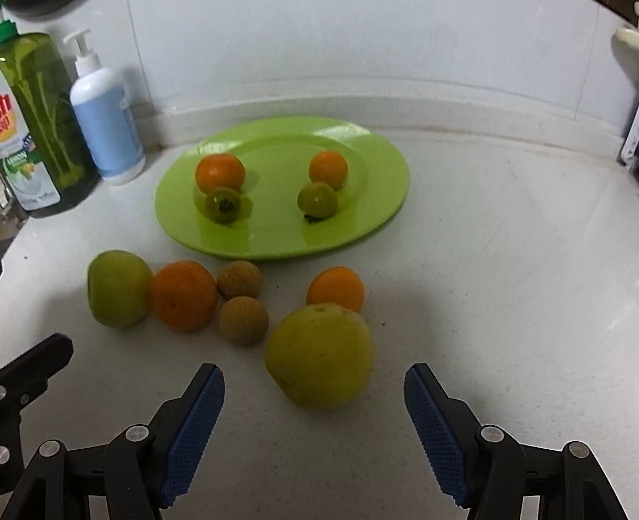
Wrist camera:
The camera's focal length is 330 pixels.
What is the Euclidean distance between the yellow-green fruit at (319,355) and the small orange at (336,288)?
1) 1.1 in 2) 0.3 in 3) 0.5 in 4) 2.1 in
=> 4
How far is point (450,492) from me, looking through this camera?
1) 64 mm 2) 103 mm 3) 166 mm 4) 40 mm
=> 1
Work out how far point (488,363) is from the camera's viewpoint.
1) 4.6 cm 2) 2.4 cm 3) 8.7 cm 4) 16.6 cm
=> 4
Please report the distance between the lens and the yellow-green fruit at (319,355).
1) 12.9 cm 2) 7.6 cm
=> 1
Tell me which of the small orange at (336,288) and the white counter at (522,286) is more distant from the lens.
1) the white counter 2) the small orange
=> 1
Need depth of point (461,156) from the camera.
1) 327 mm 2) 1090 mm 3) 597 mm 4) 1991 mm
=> 1
